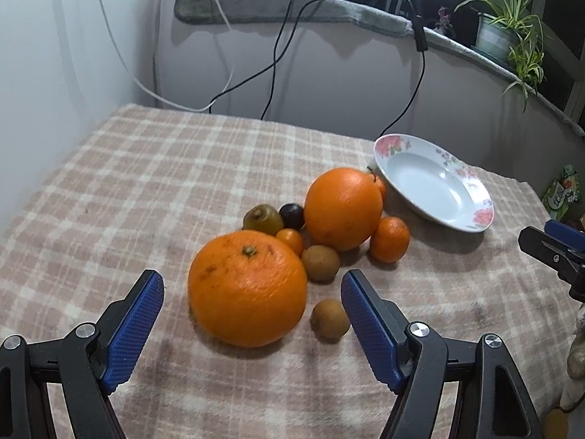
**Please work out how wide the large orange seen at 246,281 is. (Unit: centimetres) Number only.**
6.9

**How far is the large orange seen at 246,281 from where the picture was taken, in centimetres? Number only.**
14.1

